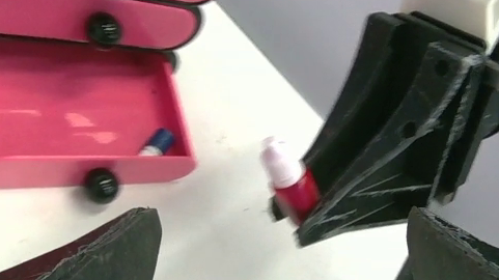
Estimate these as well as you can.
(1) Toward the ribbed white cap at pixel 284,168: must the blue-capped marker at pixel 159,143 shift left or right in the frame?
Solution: right
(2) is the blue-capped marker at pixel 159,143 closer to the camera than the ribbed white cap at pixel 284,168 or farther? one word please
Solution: farther
